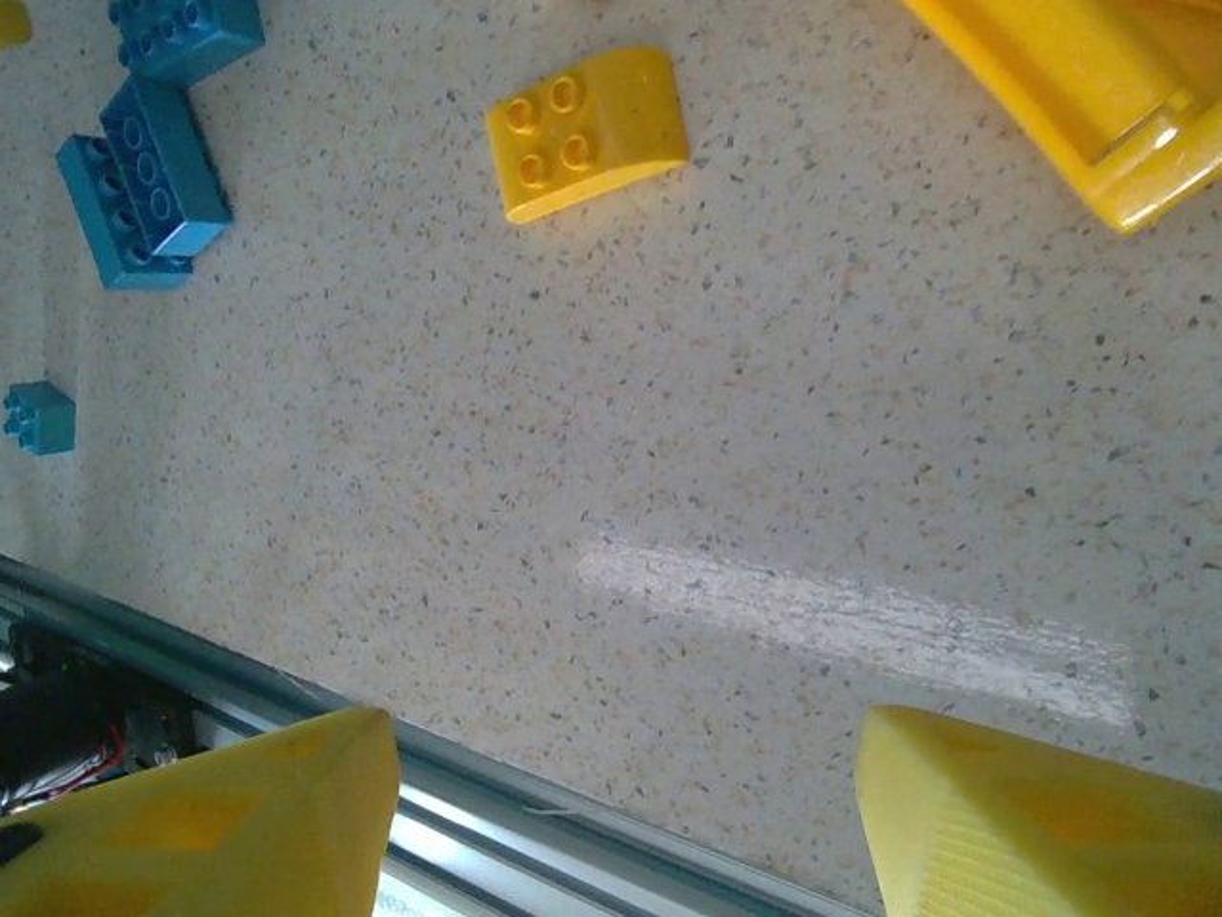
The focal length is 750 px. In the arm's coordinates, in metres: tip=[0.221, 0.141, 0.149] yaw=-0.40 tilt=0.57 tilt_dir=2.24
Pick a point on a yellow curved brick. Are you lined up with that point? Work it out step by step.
Yellow curved brick: pixel (585, 130)
Where the gripper would land: (866, 501)
Offset right in the picture ≈ -0.077 m
Offset up in the picture ≈ 0.104 m
Picture right, in the arm's axes = (cos(yaw), sin(yaw)) = (cos(-0.40), sin(-0.40)) = (0.921, -0.389)
Picture up, in the arm's axes = (-sin(yaw), cos(yaw)) = (0.389, 0.921)
Move = offset right · picture right + offset up · picture up = -0.077 · (0.921, -0.389) + 0.104 · (0.389, 0.921) = (-0.030, 0.126) m
New position = tip + move = (0.221, 0.141) + (-0.030, 0.126) = (0.191, 0.267) m
Distance to move = √((-0.030)² + 0.126²) = 0.130 m
Lined up (within 0.02 m)? 0.130 ≥ 0.02, so no
